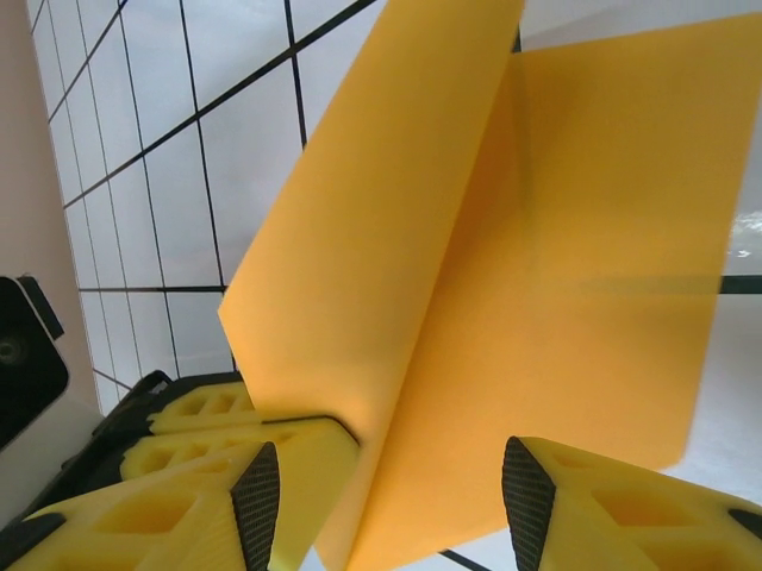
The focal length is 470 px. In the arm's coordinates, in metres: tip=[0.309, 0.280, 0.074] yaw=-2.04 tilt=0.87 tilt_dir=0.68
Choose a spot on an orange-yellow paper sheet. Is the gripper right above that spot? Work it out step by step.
Orange-yellow paper sheet: pixel (560, 321)
Spot straight below the gripper: (546, 386)
Error right in the picture ≈ 0.003 m
Error up in the picture ≈ 0.020 m
Picture right, in the arm's axes = (cos(yaw), sin(yaw)) = (cos(-2.04), sin(-2.04)) = (-0.452, -0.892)
Picture up, in the arm's axes = (-sin(yaw), cos(yaw)) = (0.892, -0.452)
Move = error right · picture right + error up · picture up = 0.003 · (-0.452, -0.892) + 0.020 · (0.892, -0.452) = (0.016, -0.012) m
Goal = tip + move = (0.309, 0.280) + (0.016, -0.012) = (0.325, 0.268) m
Length of the move = √(0.016² + (-0.012)²) = 0.02000 m
Lined up (within 0.02 m)? 0.02000 ≥ 0.02, so no
